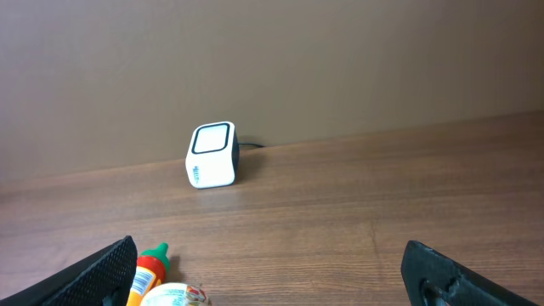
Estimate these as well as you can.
The in-plane displacement between the gripper axis and the bottle at (x=154, y=263) amounts to 13.3 cm left and 17.5 cm down.
The bottle at (x=154, y=263) lies ahead of the gripper tips, along the gripper axis, by 16.0 cm.
